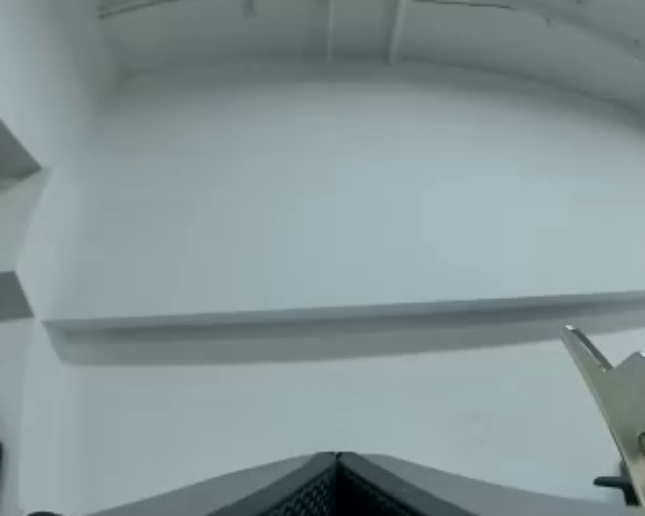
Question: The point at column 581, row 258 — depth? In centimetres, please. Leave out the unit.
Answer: 119.0

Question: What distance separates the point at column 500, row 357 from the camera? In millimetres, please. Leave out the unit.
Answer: 1150

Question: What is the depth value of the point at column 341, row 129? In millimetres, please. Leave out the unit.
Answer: 1538

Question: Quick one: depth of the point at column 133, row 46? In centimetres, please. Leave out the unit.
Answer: 174.8

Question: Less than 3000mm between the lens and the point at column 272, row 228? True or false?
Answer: true

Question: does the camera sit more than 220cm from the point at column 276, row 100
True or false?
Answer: false

